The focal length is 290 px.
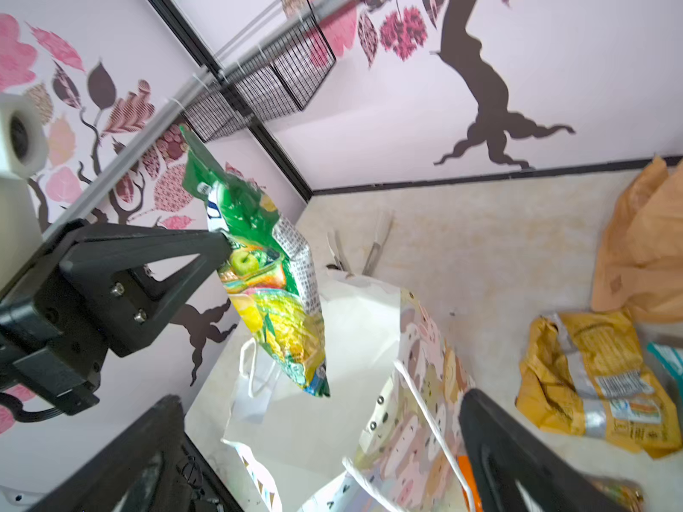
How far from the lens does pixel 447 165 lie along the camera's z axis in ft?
2.272

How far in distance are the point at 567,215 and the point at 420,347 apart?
1.340 ft

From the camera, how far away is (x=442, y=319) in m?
0.508

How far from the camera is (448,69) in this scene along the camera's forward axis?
53.3 centimetres

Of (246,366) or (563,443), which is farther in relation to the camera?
(563,443)

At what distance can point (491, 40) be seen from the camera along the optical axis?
18.62 inches

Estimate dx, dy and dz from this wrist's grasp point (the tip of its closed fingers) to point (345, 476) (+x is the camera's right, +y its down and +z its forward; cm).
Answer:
(1.0, 9.5, 10.7)

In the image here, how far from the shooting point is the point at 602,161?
0.546 meters

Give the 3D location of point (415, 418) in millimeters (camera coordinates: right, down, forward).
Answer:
(66, 136, 271)

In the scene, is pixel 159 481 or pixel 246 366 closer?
pixel 159 481

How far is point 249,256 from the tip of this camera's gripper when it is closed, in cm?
10.2

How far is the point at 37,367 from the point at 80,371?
1.6 cm

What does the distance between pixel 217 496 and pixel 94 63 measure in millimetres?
835

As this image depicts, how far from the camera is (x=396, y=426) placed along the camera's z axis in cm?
24.4

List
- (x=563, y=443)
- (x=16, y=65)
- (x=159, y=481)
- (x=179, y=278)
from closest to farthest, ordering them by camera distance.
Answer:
1. (x=159, y=481)
2. (x=179, y=278)
3. (x=563, y=443)
4. (x=16, y=65)

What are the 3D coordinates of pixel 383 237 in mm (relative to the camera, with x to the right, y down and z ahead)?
(94, -42, 672)

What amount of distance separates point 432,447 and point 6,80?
33.73 inches

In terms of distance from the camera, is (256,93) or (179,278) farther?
(256,93)

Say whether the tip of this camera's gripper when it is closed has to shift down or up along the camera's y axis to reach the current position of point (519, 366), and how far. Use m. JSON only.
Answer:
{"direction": "down", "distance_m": 0.085}

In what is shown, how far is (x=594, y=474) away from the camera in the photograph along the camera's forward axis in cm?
33.8

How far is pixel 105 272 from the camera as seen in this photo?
0.142 meters

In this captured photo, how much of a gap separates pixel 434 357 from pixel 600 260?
320 millimetres

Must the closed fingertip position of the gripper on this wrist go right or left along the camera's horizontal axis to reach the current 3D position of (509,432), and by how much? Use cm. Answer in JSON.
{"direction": "right", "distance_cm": 5.0}

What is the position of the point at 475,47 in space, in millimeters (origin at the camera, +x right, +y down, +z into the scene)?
(225, -332, 489)

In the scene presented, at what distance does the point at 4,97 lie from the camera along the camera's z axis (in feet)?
0.364

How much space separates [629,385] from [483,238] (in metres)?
0.276

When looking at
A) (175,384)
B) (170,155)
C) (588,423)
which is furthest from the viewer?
(175,384)
